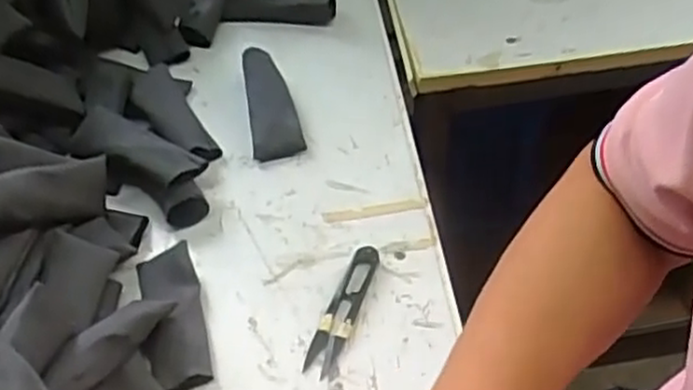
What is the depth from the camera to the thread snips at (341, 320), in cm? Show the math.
Opposite edges: (376, 249), (320, 376)
True size parallel to the image plane: about 9.6 cm
Apparent size = sqrt((376 - 320)^2 + (376 - 249)^2) = 139 px
Focal length: about 740 px
Distance = focal length * true size / apparent size = 740 * 9.6 / 139 = 51.1 cm
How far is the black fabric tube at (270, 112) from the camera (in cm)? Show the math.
Opposite edges: (259, 48), (281, 159)
True size parallel to the image plane: about 9.4 cm
Apparent size = sqrt((281 - 259)^2 + (159 - 48)^2) = 113 px
Distance = focal length * true size / apparent size = 740 * 9.4 / 113 = 61.6 cm
